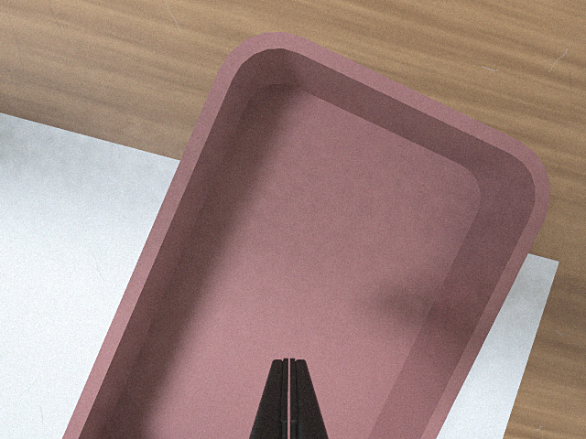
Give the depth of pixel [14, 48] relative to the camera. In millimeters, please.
About 168mm from the camera.
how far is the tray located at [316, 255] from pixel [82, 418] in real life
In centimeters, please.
Roughly 14.3cm.
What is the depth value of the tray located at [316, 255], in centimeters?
I'd estimate 17.6cm.
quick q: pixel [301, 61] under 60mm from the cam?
No
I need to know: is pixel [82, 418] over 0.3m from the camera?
No
